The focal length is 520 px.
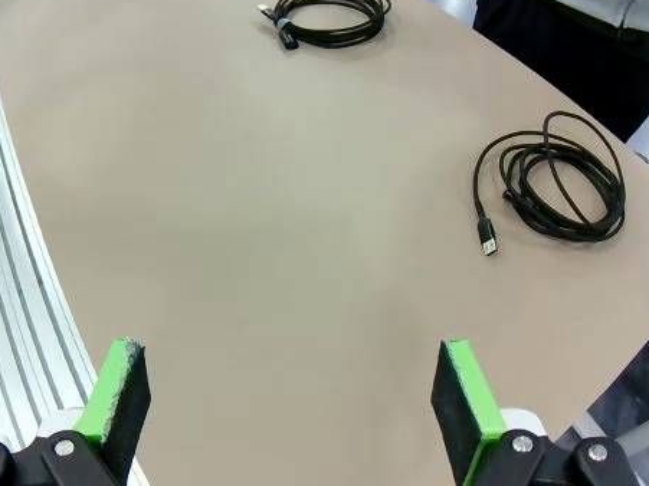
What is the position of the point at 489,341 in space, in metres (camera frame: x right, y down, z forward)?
(0.135, 0.080, 0.404)

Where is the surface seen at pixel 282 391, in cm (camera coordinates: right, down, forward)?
(-3.0, 11.1, 37.6)

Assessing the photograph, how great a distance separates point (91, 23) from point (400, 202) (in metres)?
0.535

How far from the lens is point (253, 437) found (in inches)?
13.98

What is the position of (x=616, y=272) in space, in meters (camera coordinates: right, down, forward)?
(0.279, 0.030, 0.442)

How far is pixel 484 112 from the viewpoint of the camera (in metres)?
0.559

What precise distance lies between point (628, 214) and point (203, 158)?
44.5 cm

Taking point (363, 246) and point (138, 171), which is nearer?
point (363, 246)

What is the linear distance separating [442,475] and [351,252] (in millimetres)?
200

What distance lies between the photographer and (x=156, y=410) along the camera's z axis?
361 millimetres

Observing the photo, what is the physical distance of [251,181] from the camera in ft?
1.610

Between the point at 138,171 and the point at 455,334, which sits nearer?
the point at 455,334

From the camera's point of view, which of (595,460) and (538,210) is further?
(538,210)

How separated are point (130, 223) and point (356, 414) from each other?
0.870 feet

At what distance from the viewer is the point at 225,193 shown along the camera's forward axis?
1.582 feet

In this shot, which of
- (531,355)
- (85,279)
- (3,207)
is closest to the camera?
(531,355)

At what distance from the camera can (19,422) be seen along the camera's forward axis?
0.484 metres

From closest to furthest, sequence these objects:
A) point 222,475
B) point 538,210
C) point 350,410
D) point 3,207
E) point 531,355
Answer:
point 222,475 < point 350,410 < point 531,355 < point 538,210 < point 3,207

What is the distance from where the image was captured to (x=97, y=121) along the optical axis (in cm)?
54.0

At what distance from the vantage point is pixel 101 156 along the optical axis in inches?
19.99

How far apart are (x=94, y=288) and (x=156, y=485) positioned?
180mm

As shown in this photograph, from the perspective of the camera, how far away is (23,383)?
51.1 centimetres

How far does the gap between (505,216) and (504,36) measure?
491 millimetres
